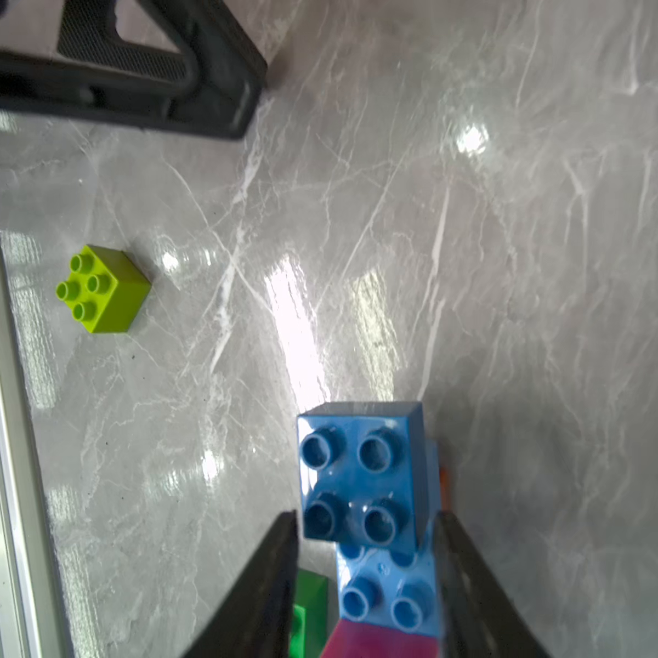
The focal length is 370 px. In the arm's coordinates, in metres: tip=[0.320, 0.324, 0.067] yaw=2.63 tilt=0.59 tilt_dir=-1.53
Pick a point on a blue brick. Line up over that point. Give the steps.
Blue brick: at (361, 442)
Going straight down, the gripper lands at: (368, 531)
Error right in the image ≈ 0.000 m
Error up in the image ≈ 0.023 m
Image right, in the arm's axes = (cos(yaw), sin(yaw)) = (cos(2.63), sin(2.63)) = (-0.872, 0.490)
Image up, in the arm's axes = (-sin(yaw), cos(yaw)) = (-0.490, -0.872)
Move = error right · image right + error up · image up = 0.000 · (-0.872, 0.490) + 0.023 · (-0.490, -0.872) = (-0.011, -0.020) m
Goal = tip + move = (0.320, 0.324) + (-0.011, -0.020) = (0.309, 0.304) m
Length of the move = √((-0.011)² + (-0.020)²) = 0.023 m
Lined up already (within 0.02 m)? 0.023 ≥ 0.02, so no
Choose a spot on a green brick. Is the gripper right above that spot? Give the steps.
Green brick: at (105, 289)
Going straight down, the gripper lands at: (368, 531)
Error right in the image ≈ -0.151 m
Error up in the image ≈ 0.067 m
Image right, in the arm's axes = (cos(yaw), sin(yaw)) = (cos(2.63), sin(2.63)) = (-0.872, 0.490)
Image up, in the arm's axes = (-sin(yaw), cos(yaw)) = (-0.490, -0.872)
Move = error right · image right + error up · image up = -0.151 · (-0.872, 0.490) + 0.067 · (-0.490, -0.872) = (0.099, -0.132) m
Goal = tip + move = (0.320, 0.324) + (0.099, -0.132) = (0.419, 0.192) m
Length of the move = √(0.099² + (-0.132)²) = 0.165 m
Lined up (within 0.02 m)? 0.165 ≥ 0.02, so no
